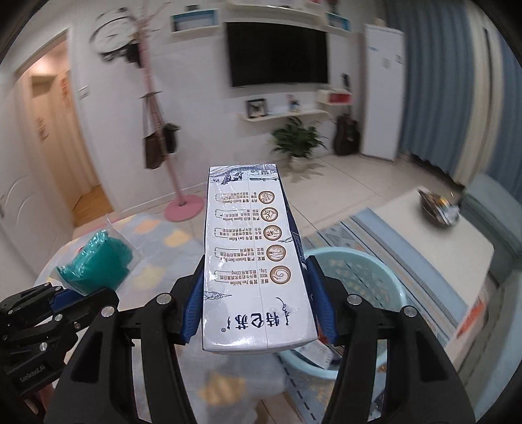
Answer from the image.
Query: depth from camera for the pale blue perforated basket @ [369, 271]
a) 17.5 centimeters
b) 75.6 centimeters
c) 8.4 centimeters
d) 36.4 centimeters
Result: d) 36.4 centimeters
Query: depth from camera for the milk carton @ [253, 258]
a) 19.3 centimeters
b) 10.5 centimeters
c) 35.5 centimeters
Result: b) 10.5 centimeters
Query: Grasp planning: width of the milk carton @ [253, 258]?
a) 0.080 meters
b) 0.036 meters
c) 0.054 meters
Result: c) 0.054 meters
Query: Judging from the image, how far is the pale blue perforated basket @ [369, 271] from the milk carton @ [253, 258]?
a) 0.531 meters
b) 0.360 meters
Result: b) 0.360 meters
